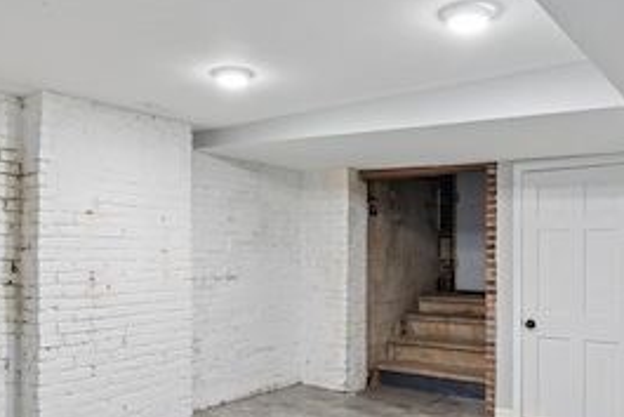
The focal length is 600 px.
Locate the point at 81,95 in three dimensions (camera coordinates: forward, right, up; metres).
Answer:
(4.25, -1.54, 0.74)

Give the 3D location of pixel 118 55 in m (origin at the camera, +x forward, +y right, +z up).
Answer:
(3.38, -1.02, 0.80)

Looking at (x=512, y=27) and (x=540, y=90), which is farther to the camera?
(x=540, y=90)

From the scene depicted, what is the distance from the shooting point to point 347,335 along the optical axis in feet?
19.7

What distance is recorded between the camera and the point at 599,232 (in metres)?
4.71

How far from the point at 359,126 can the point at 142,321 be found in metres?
2.18

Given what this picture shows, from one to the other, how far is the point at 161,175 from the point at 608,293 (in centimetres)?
364

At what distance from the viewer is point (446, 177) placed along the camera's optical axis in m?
8.20

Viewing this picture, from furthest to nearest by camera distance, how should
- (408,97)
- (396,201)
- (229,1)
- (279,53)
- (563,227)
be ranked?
(396,201) → (563,227) → (408,97) → (279,53) → (229,1)

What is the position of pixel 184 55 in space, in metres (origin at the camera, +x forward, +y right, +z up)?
(3.34, -0.66, 0.79)

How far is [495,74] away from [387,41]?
0.87 meters

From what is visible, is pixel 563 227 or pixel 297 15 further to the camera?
pixel 563 227

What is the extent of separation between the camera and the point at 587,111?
3360 mm

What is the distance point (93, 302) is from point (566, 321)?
3675 mm

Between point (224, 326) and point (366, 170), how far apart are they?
2.14 meters

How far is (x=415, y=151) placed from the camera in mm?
4964

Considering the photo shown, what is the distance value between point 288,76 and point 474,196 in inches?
200

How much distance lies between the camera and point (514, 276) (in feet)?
16.7

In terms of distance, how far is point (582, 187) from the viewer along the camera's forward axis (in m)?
4.83

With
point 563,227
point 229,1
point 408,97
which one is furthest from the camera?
point 563,227

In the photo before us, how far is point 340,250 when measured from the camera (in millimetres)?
6140

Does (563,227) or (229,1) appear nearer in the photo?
(229,1)

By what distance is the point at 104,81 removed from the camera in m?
3.89
